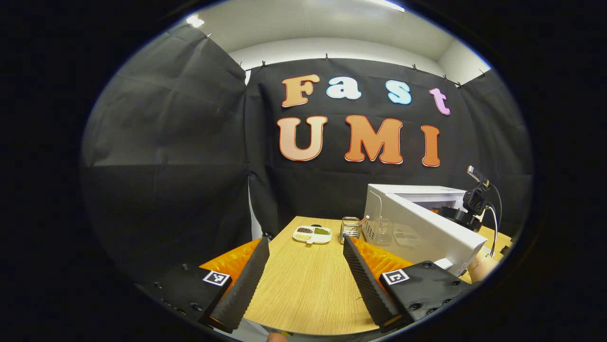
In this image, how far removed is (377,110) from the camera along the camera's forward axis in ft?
2.703

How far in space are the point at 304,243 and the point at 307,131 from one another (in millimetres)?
731

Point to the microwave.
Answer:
[422,228]

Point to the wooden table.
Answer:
(308,289)

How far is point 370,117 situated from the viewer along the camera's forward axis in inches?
32.74

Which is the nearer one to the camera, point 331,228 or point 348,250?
point 348,250

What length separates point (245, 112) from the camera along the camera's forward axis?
1003 mm

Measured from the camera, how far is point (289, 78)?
957 millimetres

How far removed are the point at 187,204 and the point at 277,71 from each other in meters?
1.244

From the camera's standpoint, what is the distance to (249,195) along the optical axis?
1.042 m

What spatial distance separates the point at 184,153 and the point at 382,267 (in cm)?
77.6

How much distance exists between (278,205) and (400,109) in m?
1.176

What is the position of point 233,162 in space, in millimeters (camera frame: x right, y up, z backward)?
(-435, 80, -883)

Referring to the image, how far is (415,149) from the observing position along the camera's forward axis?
774 millimetres

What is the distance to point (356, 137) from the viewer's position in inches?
33.47

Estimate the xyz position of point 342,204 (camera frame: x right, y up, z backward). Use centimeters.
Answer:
(24.8, -21.3, -90.8)

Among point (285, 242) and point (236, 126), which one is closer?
point (285, 242)

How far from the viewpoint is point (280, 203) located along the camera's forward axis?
1.086 meters

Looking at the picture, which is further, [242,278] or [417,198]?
[417,198]
